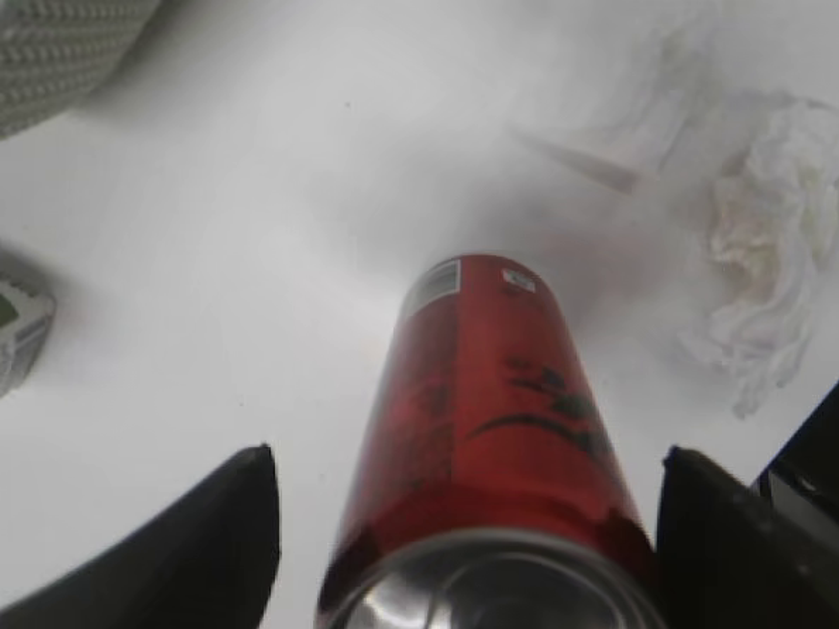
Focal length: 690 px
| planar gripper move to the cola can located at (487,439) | right 0.003 meters; up 0.016 meters |
